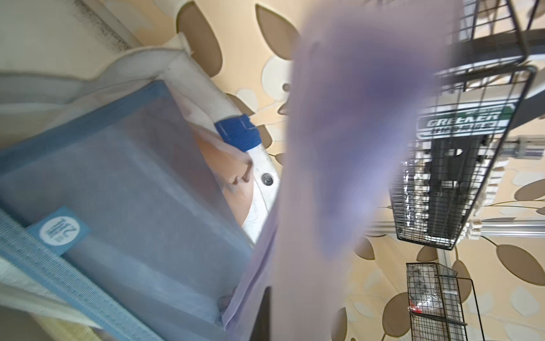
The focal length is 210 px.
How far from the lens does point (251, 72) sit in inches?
14.72

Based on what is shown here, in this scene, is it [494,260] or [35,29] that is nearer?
[35,29]

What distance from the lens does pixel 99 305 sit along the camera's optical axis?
0.408 feet

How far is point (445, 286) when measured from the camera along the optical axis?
1.927 ft

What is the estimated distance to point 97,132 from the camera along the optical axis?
0.13 m

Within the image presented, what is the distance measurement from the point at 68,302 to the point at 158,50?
0.14 m

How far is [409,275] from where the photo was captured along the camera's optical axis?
55.6 centimetres

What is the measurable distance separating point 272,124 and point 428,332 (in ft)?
2.07

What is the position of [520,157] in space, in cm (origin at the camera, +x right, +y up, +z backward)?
(24.1, 1.2, -20.0)

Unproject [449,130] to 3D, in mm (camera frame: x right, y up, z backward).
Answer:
(177, 37, -209)

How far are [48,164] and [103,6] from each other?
1.047ft

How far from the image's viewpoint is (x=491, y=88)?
16.9 cm

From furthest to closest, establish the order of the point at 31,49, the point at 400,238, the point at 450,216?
the point at 400,238, the point at 450,216, the point at 31,49

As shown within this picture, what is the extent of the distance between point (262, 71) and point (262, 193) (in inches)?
8.39

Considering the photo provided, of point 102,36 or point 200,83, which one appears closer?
point 200,83

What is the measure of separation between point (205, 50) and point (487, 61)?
1.154 ft

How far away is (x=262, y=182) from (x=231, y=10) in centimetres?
22.8

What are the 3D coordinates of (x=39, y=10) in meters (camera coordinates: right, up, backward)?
(-0.273, 0.175, -0.266)

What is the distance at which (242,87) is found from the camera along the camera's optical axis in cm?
40.3

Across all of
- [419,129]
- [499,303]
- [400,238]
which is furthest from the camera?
[499,303]

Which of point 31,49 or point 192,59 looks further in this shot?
point 31,49

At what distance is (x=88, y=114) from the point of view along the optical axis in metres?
0.13

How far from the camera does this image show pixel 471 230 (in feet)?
1.03
